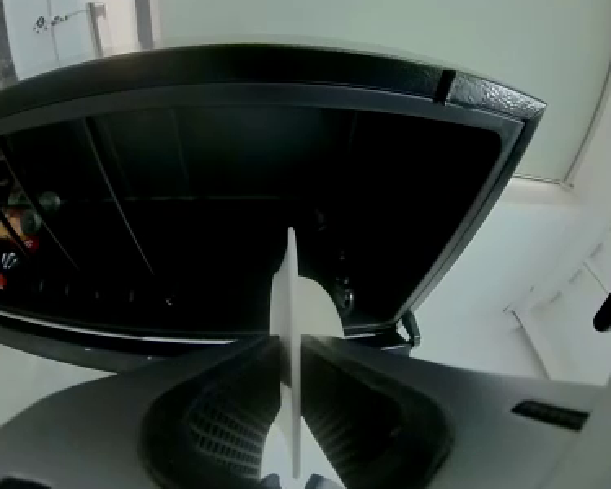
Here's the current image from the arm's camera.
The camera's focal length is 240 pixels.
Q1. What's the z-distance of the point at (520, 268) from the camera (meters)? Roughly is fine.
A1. About 1.18 meters.

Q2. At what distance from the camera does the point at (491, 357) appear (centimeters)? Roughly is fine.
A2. About 138 centimeters.

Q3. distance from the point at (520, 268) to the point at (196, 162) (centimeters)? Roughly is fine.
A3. About 167 centimeters.

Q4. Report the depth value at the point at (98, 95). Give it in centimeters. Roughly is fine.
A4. About 10 centimeters.

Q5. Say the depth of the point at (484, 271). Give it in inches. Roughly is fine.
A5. About 44 inches.

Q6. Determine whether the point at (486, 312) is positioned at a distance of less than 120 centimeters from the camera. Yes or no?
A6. No.

